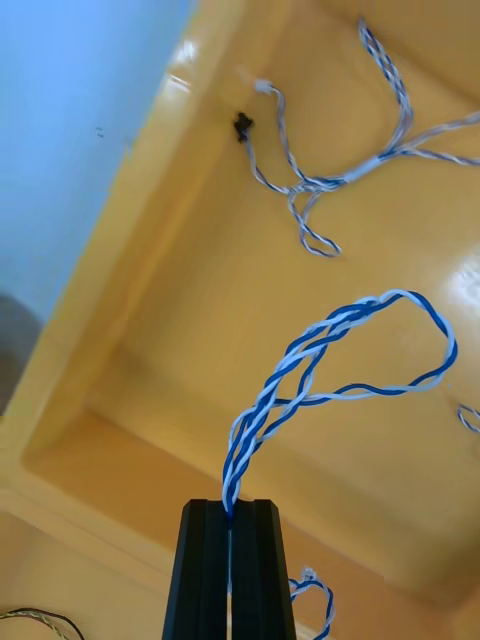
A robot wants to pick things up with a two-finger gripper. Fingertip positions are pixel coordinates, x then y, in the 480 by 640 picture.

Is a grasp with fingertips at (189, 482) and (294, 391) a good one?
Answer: Yes

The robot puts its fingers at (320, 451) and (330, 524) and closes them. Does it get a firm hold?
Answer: No

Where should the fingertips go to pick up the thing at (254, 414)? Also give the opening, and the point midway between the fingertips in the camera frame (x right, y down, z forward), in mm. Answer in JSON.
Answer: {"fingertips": [[200, 436], [272, 461]], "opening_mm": 30, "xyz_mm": [2, 51, 154]}

